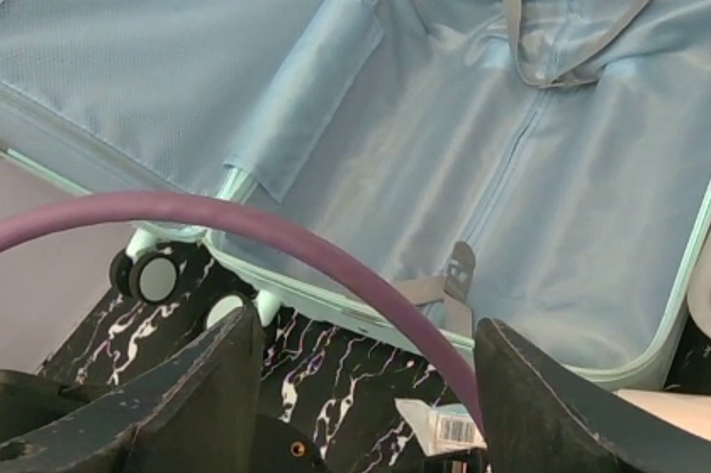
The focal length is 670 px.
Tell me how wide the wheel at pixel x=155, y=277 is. 5.5 cm.
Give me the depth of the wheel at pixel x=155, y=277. 67.9 cm.
